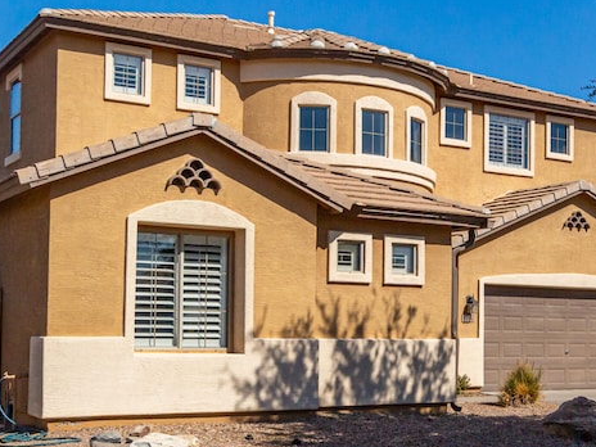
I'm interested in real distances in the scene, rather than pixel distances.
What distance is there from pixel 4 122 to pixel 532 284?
489 inches

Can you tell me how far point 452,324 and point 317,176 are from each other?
3.82 m

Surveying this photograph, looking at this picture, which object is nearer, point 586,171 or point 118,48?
point 118,48

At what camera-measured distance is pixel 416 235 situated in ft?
57.7

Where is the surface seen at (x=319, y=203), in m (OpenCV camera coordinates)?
(0.35, -0.33, 16.23)

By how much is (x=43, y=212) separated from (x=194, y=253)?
246 centimetres

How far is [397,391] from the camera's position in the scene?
55.8 feet

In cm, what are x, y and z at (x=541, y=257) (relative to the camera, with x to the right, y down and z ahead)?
(565, 79, 2279)

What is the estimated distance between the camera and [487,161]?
2446 cm

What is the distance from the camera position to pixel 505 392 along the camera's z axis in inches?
720

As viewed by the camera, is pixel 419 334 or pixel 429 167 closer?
pixel 419 334

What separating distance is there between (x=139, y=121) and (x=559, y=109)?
1151 cm

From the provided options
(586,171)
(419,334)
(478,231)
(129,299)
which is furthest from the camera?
(586,171)

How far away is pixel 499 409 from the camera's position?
17873 millimetres

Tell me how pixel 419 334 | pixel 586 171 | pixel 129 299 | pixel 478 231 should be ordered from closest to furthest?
pixel 129 299
pixel 419 334
pixel 478 231
pixel 586 171

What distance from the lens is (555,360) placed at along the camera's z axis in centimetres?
2283

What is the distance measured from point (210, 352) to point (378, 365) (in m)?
3.22

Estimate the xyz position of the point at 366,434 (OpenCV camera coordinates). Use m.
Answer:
(0.98, 3.02, 14.04)

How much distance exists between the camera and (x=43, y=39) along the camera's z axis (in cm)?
1945

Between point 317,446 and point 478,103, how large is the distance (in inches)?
536

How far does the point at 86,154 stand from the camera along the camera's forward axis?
1400 centimetres

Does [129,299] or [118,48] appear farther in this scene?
[118,48]

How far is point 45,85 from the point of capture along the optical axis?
19.4 meters
